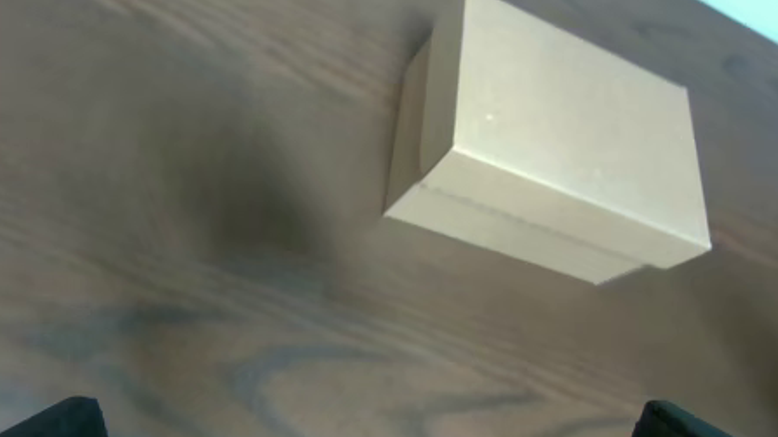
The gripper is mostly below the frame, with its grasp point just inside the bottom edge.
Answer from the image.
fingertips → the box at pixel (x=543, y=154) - 27 cm.
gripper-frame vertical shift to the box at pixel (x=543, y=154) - 3 cm down.
